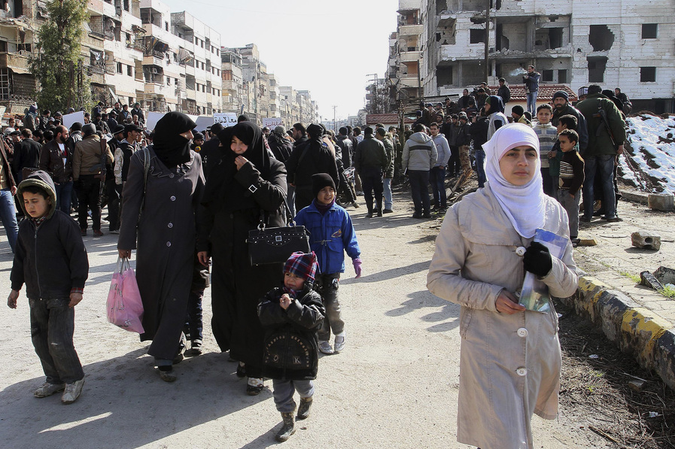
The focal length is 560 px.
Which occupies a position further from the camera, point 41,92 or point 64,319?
point 41,92

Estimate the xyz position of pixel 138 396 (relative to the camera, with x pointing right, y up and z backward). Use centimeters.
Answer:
(-140, -121, -385)

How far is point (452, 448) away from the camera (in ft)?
10.6

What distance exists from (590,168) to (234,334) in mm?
6936

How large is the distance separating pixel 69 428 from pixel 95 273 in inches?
169

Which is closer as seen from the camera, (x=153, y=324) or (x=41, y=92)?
(x=153, y=324)

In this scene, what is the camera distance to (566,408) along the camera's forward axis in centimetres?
376

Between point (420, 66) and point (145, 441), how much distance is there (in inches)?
2488

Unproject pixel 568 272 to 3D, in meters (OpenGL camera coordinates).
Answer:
(0.90, -0.19, -2.26)

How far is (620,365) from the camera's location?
4.31 metres

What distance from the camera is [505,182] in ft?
7.69

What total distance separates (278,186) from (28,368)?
2.47 metres

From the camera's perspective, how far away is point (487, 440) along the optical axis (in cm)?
225

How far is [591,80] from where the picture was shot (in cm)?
4724

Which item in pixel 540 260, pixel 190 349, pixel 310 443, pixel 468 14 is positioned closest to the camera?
pixel 540 260

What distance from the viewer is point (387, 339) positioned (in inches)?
197

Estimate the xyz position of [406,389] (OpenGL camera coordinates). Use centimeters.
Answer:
(48, -117, -399)

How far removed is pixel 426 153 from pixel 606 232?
13.0ft

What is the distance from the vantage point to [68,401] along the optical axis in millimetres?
3698

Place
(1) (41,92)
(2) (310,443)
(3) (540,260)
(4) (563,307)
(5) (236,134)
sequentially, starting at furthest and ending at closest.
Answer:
(1) (41,92), (4) (563,307), (5) (236,134), (2) (310,443), (3) (540,260)

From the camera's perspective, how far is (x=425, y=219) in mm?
11898

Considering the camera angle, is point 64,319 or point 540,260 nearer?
point 540,260

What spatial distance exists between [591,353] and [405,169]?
7.58m
